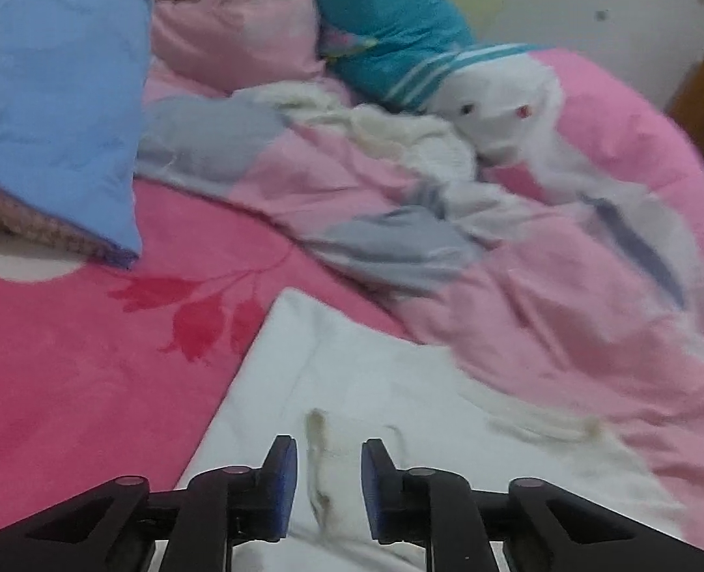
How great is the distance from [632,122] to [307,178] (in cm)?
53.2

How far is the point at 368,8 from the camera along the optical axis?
69.7 centimetres

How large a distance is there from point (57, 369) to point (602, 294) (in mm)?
534

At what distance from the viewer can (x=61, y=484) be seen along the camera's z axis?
0.158 meters

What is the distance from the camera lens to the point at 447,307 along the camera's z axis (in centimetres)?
46.3

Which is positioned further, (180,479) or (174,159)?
(174,159)

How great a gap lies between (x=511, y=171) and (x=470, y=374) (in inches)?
14.88

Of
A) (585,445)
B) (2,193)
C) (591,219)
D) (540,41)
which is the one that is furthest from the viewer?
(540,41)

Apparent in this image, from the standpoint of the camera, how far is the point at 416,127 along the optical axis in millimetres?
664

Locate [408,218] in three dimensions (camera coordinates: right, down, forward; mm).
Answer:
(63, -75, 538)

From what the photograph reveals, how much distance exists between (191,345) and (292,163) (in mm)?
280

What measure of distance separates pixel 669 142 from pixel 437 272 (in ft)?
1.694

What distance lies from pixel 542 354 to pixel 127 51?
48.7 centimetres

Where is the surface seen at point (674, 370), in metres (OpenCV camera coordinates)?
(0.388, 0.090, 0.489)

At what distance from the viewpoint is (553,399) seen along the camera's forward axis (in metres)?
0.433

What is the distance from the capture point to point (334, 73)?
0.768m

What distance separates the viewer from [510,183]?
68.2 cm

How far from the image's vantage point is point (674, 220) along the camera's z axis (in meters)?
0.628

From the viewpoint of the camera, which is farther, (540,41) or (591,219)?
(540,41)

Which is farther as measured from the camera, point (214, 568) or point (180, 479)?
point (180, 479)

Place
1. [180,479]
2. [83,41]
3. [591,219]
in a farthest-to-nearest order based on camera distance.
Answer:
1. [591,219]
2. [83,41]
3. [180,479]

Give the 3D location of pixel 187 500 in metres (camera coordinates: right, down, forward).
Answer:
(-0.031, 0.040, 0.083)

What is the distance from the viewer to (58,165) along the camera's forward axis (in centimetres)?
26.5
